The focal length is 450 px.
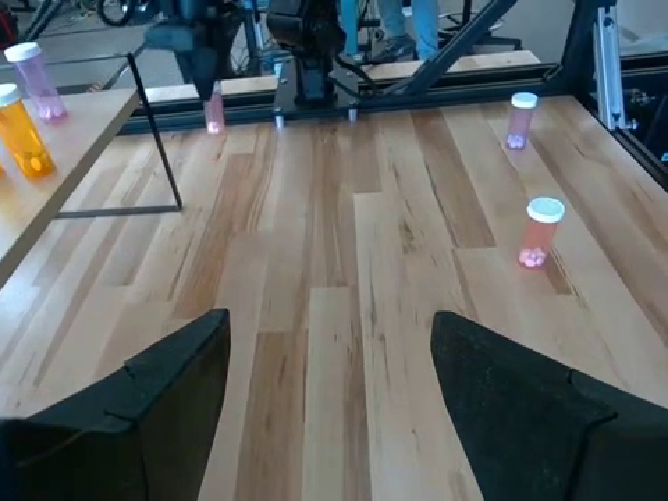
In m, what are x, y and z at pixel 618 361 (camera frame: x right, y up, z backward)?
(0.208, -0.081, -0.343)

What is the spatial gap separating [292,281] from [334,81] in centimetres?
35.9

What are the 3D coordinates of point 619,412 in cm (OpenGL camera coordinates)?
(3.9, -2.2, -6.4)

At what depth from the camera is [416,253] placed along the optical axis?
44.2 cm

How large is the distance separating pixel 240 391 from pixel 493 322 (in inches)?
8.28

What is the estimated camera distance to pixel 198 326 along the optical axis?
0.092 metres

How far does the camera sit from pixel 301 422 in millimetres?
321

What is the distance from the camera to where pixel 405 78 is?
2.143 feet

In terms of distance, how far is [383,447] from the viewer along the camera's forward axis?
306 millimetres

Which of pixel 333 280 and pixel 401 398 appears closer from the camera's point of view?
pixel 401 398

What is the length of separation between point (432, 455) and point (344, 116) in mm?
496

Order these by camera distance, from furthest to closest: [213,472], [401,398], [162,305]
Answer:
[162,305] → [401,398] → [213,472]

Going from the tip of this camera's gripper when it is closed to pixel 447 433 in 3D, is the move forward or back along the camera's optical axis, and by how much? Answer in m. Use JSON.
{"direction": "forward", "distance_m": 0.200}

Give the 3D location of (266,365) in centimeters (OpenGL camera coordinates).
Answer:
(-5.5, -9.2, -35.9)

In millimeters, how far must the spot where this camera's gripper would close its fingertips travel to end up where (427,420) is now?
239

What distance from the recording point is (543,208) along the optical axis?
382mm

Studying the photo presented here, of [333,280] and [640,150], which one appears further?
[640,150]

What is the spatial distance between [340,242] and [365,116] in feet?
0.919

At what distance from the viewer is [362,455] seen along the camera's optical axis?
30.2cm

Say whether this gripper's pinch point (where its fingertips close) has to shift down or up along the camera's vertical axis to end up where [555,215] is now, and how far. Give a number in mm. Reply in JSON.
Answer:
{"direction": "up", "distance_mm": 48}

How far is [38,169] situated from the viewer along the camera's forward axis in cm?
31.2

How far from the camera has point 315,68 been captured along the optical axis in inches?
24.92

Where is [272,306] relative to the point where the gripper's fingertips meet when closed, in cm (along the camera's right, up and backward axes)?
(-5.8, -3.1, -29.4)

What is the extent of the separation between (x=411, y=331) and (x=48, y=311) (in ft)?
1.131

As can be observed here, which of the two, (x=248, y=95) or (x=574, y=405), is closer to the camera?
(x=574, y=405)

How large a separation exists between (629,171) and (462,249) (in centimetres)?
22.8

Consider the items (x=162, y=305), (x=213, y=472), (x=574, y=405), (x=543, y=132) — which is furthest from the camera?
(x=543, y=132)
